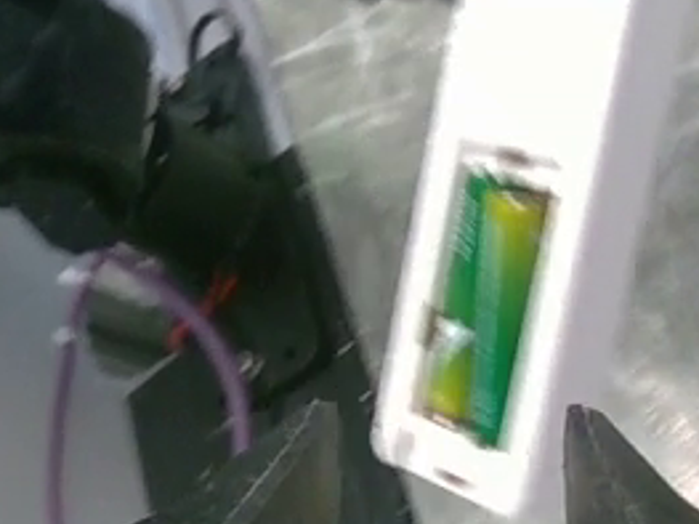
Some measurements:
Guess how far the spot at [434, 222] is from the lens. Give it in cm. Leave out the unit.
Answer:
18.4
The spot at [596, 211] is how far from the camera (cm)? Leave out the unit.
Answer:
16.4
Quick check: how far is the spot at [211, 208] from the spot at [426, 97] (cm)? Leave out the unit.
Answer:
10.6
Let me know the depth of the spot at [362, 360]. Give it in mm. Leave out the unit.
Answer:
437
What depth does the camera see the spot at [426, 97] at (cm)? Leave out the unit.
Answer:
46.8
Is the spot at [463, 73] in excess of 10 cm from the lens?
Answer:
Yes.
